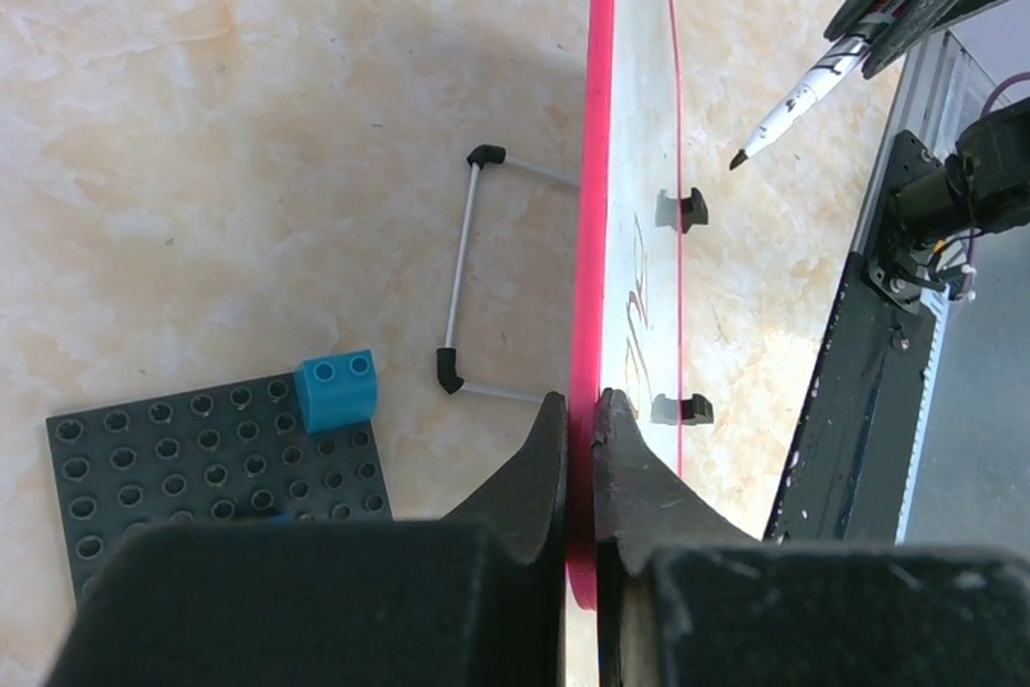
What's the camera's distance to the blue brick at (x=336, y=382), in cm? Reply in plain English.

Along the camera's viewing axis, the blue brick at (x=336, y=382) is 29.8 centimetres out.

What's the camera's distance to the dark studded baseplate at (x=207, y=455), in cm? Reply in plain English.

Along the camera's viewing axis, the dark studded baseplate at (x=207, y=455) is 29.2 centimetres out.

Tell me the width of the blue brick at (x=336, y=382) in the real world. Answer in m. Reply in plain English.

To fit around the blue brick at (x=336, y=382), the fingers should spread 0.035 metres.

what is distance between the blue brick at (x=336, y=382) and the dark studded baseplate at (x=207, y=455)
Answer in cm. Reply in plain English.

A string stretched from the blue brick at (x=336, y=382) to the dark studded baseplate at (x=207, y=455) would measure 6.5 centimetres.

